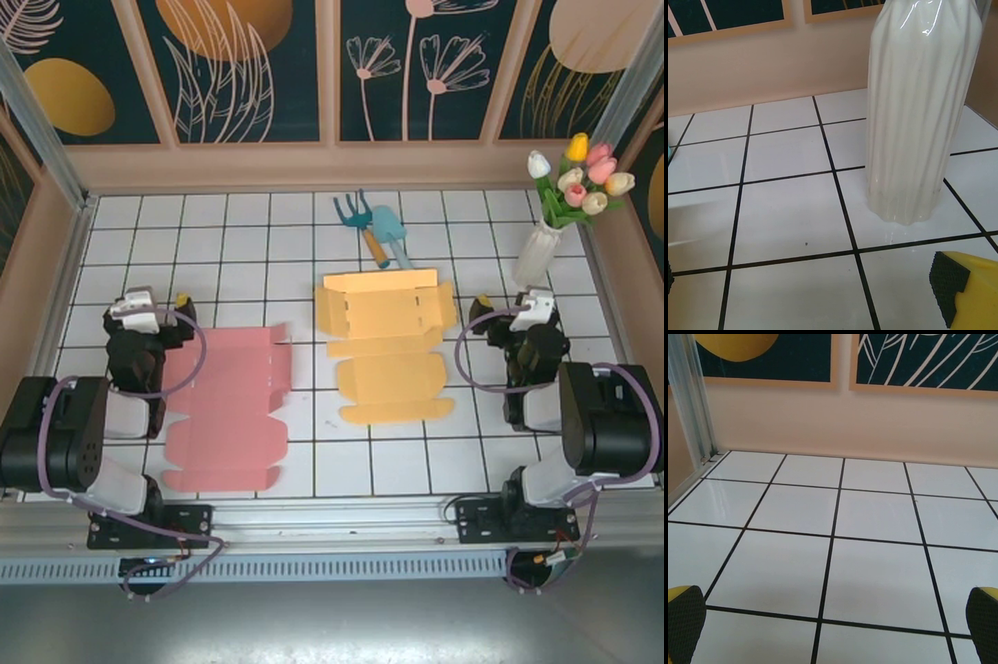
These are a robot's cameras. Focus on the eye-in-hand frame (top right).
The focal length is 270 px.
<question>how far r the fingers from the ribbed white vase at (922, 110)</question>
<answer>Distance is 12.0 cm.</answer>
